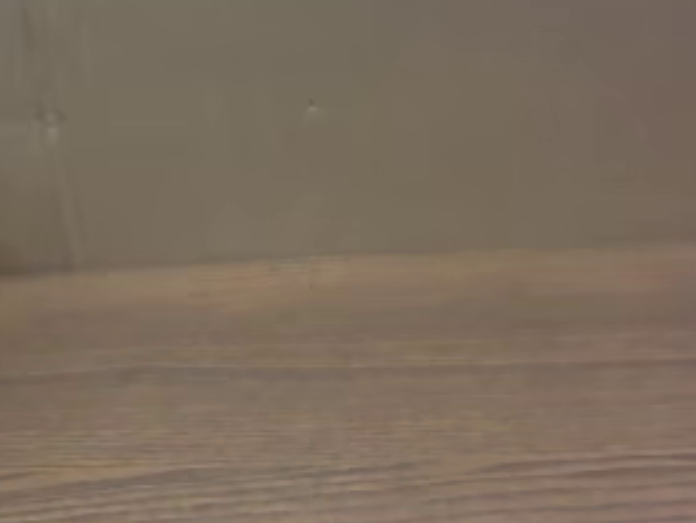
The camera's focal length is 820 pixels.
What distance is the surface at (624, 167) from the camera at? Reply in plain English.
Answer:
The z-distance from the camera to the surface at (624, 167) is 25.0 inches.
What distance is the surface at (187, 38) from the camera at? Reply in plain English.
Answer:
The z-distance from the camera to the surface at (187, 38) is 22.4 inches.
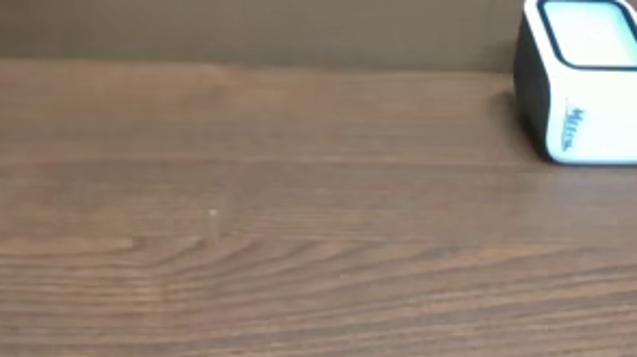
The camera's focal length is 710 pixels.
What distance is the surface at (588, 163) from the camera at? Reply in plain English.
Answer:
The z-distance from the camera to the surface at (588, 163) is 19.4 inches.
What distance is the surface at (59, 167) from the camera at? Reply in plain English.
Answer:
The z-distance from the camera to the surface at (59, 167) is 18.3 inches.
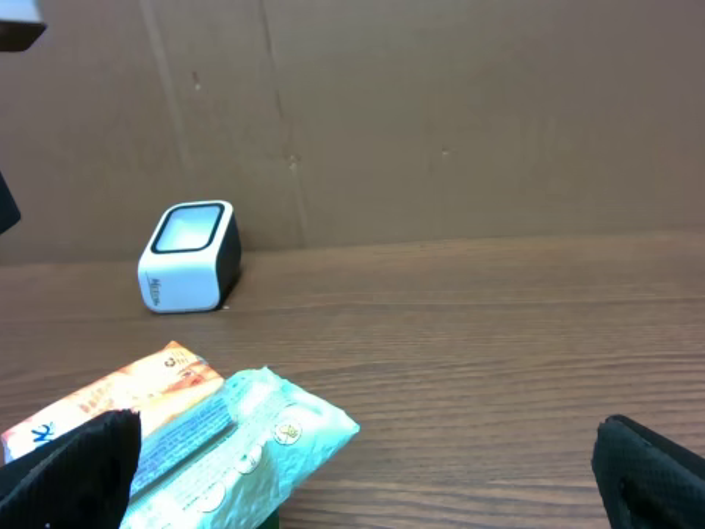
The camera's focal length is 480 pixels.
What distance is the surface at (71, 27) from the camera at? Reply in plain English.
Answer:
The z-distance from the camera to the surface at (71, 27) is 22.8 inches.
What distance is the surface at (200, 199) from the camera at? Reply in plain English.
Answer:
The z-distance from the camera to the surface at (200, 199) is 25.7 inches.
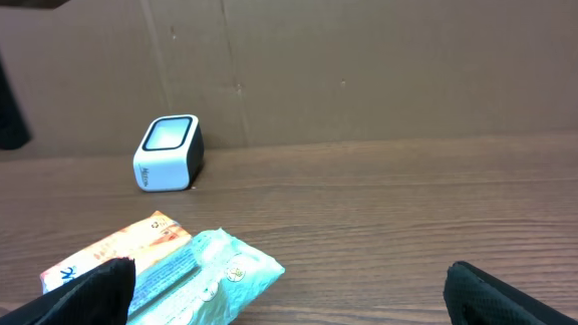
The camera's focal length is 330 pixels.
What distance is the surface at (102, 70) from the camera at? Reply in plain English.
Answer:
The z-distance from the camera to the surface at (102, 70) is 24.6 inches.
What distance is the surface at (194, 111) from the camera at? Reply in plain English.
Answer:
The z-distance from the camera to the surface at (194, 111) is 25.2 inches.
